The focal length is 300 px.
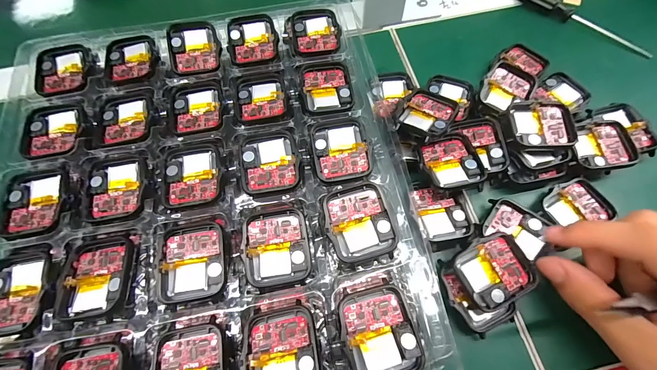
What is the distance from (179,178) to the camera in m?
0.19

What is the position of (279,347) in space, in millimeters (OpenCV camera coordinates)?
(-25, 82, 152)

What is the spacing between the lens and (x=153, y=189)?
0.19m

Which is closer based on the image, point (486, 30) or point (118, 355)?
point (118, 355)

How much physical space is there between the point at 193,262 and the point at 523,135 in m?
0.23

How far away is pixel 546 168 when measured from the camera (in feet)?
0.69

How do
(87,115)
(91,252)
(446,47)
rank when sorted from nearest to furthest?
(91,252) → (87,115) → (446,47)

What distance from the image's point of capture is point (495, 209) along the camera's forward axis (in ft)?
0.68

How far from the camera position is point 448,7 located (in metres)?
0.30

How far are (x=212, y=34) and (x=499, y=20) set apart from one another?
0.875 feet

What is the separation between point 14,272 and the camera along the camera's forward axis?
0.17 meters

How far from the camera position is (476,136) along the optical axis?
0.713 feet

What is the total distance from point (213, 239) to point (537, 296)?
0.21 metres

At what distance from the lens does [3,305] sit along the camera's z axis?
0.534ft

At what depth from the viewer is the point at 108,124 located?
0.21 m

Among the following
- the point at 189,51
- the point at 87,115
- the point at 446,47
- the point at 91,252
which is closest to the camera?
the point at 91,252

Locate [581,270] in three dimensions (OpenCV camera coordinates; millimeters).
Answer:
(142, 48, 168)

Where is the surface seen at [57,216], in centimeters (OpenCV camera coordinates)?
(-16.4, 1.9, 18.1)

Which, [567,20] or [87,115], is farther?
[567,20]

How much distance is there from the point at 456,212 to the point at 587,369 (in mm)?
114

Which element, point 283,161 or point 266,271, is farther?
point 283,161

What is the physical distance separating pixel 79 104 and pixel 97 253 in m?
0.12

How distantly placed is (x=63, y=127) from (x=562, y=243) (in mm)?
330
